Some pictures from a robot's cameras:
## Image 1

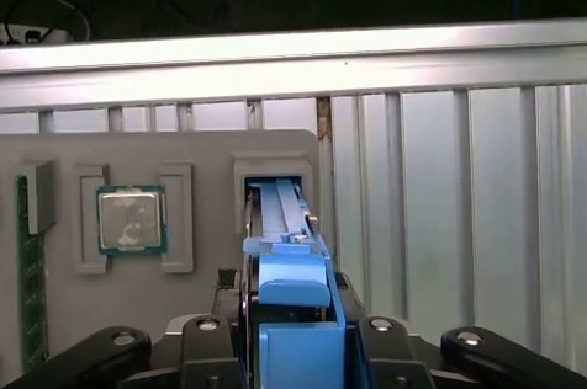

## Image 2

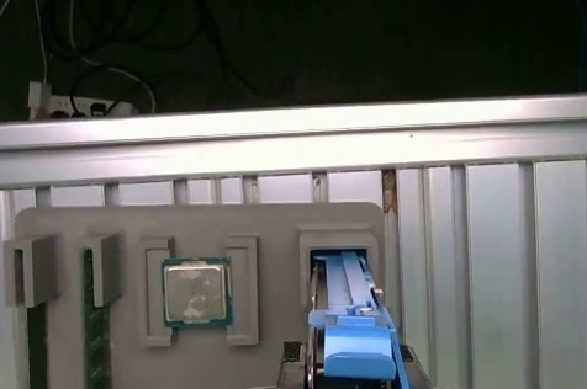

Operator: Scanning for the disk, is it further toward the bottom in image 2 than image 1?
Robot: yes
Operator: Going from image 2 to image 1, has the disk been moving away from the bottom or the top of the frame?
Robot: the bottom
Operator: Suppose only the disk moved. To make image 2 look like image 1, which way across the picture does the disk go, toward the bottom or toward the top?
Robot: toward the top
